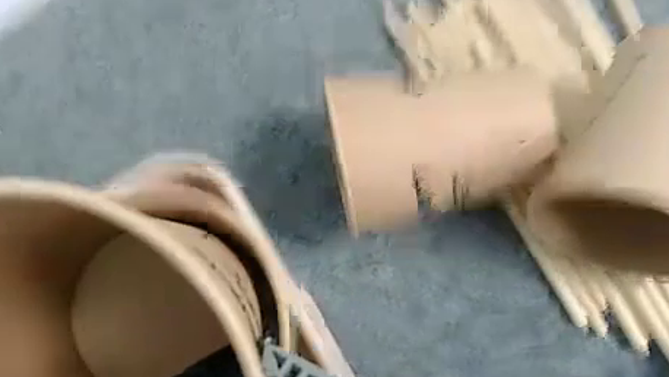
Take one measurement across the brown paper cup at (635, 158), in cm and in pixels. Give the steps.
Actual size ≈ 9.7 cm
Endpoints: (629, 269), (644, 30)
Apparent size = sqrt((644 - 629)^2 + (269 - 30)^2) = 239 px
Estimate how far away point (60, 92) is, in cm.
36.8
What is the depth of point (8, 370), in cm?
16.1
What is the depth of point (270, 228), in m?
0.330
